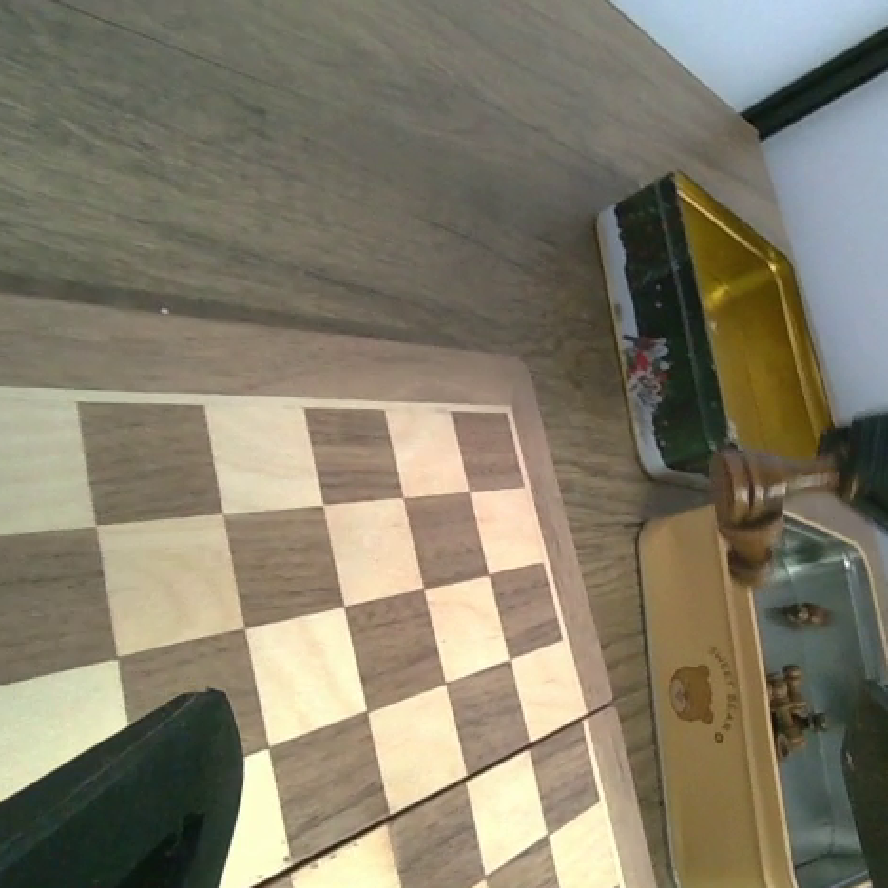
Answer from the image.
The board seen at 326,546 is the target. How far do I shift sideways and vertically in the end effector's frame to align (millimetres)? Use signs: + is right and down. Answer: -61, 39
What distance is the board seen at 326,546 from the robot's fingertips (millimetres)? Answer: 133
